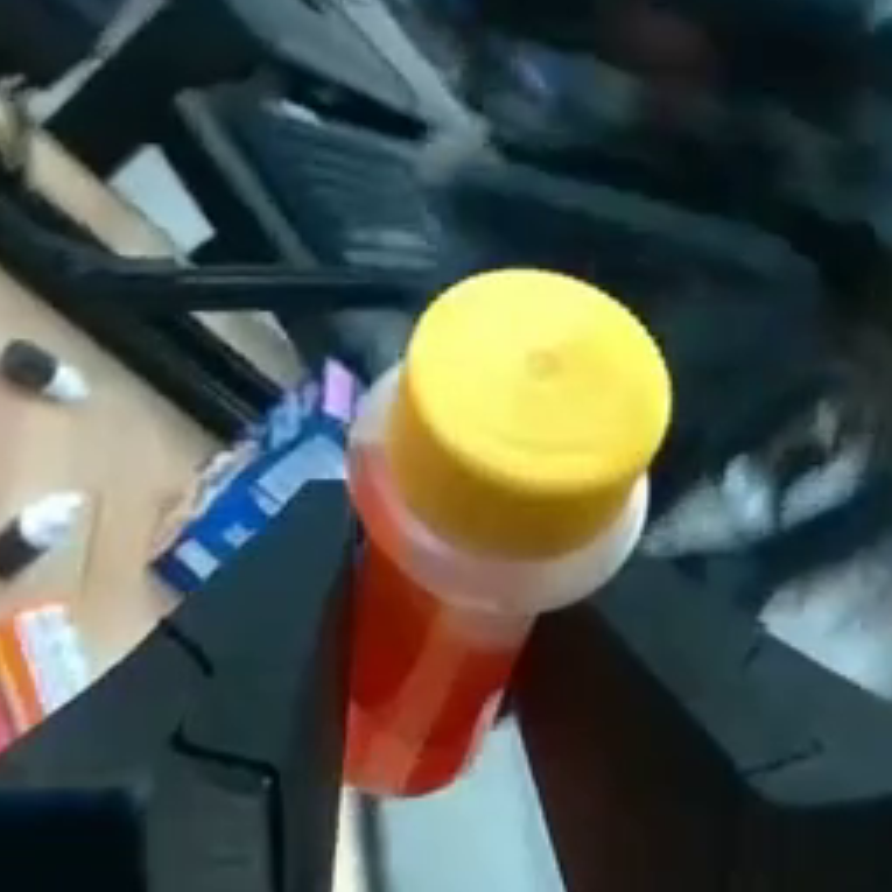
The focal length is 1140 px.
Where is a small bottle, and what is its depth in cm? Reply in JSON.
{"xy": [512, 418], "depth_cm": 6.5}
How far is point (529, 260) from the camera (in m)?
0.18
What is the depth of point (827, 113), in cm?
15.2
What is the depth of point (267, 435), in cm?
55.0
